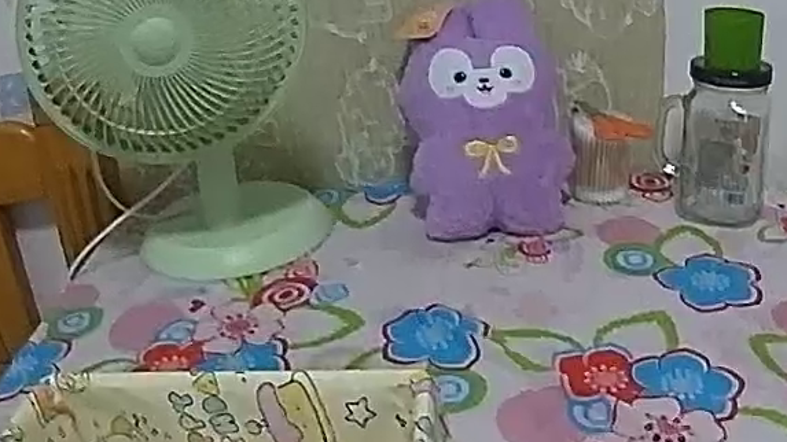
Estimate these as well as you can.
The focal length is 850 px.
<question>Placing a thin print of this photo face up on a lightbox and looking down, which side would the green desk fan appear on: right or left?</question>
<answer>left</answer>
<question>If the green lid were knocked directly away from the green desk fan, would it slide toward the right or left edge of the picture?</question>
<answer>right</answer>
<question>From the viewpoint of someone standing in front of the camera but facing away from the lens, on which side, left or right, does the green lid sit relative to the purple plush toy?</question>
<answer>right</answer>
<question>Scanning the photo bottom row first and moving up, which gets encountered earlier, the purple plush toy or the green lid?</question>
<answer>the purple plush toy</answer>
